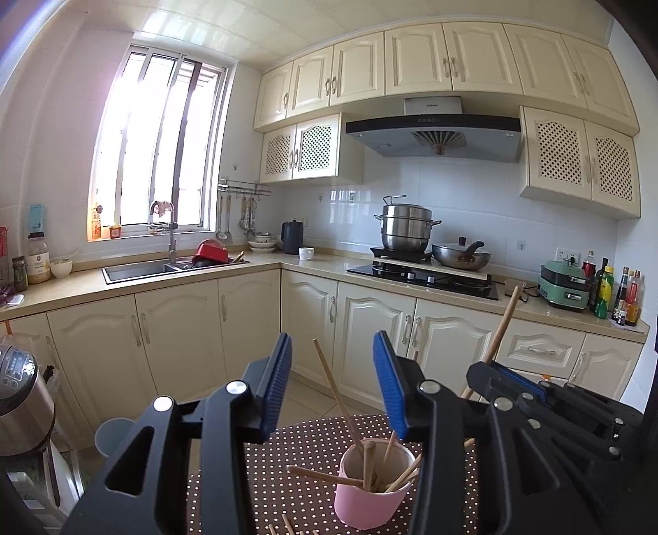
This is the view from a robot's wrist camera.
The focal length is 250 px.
- By what amount is the spot at [249, 240] deeper than the spot at [485, 191]? Tell me briefly.
- Roughly 0.61 metres farther from the camera.
- How far from the spot at [485, 191] is the spot at [460, 284]? Tell me briefly.
- Around 0.65 metres.
- How far away from the viewer does the spot at [460, 284] sit? Tell me briefly.
- I'd estimate 1.10 metres.
- Tell me if the spot at [385, 133] is nearer to the camera than 2 metres.
- Yes
- So how far is the spot at [249, 240] from the spot at [325, 409]? Tell me briefly.
- Roughly 1.32 metres in a straight line.
- between the spot at [325, 409] and the spot at [409, 175] which is further from camera
Tell me briefly.
- It's the spot at [409, 175].
